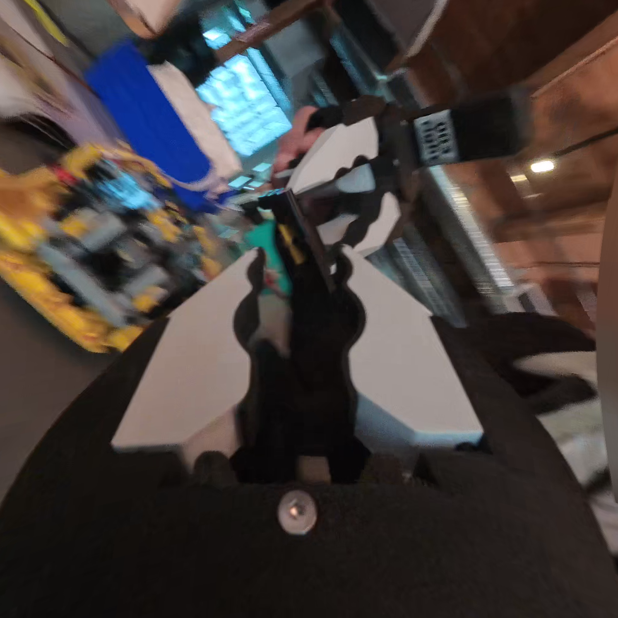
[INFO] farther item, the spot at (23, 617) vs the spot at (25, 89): The spot at (25, 89)
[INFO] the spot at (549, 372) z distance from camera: 12.7 in
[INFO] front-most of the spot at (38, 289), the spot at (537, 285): The spot at (38, 289)
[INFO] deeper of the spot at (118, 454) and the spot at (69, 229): The spot at (69, 229)
